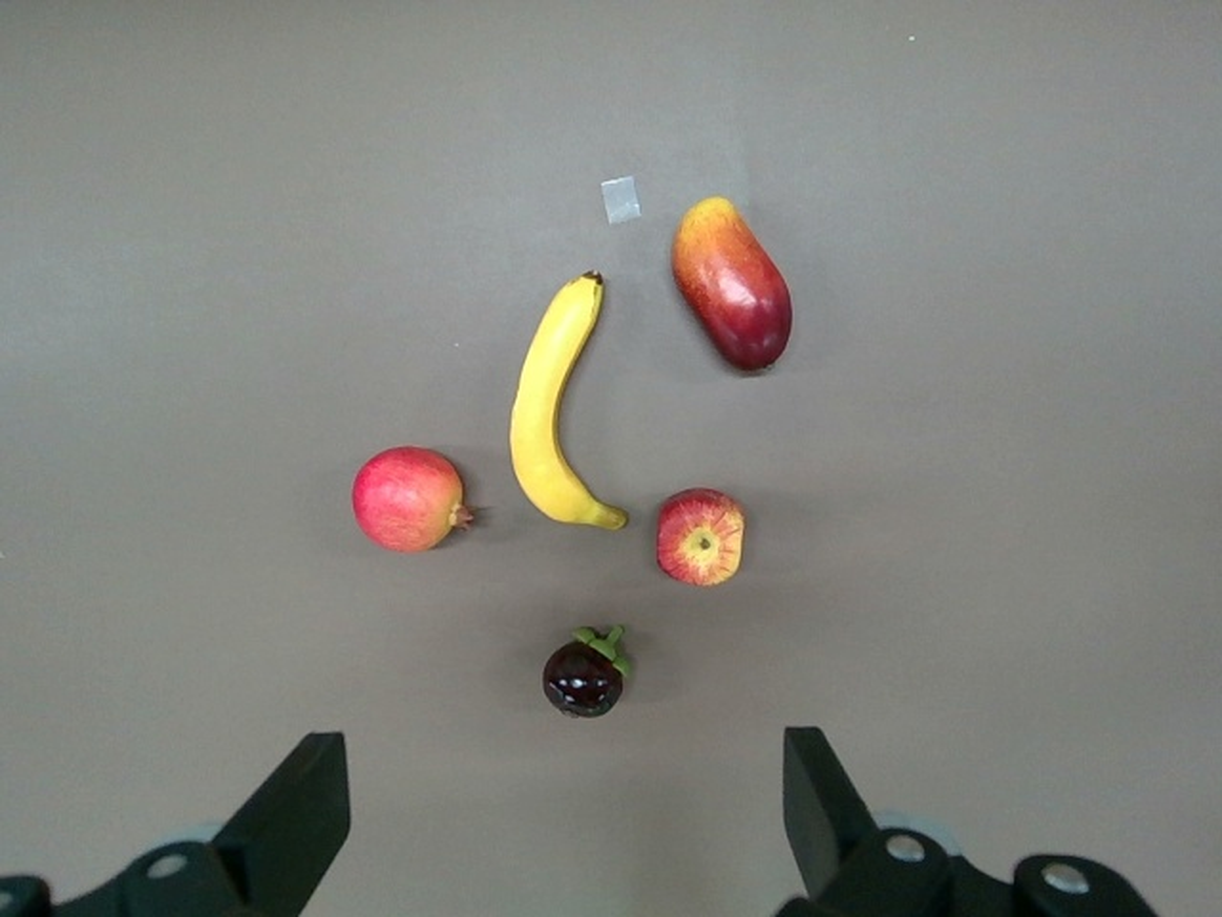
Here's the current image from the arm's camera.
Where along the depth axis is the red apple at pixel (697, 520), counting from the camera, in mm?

It's about 512mm away.

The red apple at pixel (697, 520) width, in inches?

Roughly 2.3in.

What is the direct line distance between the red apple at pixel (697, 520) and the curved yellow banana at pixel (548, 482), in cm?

About 11.3cm apart.

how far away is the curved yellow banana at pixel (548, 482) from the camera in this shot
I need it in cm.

Estimated at 54.2cm.

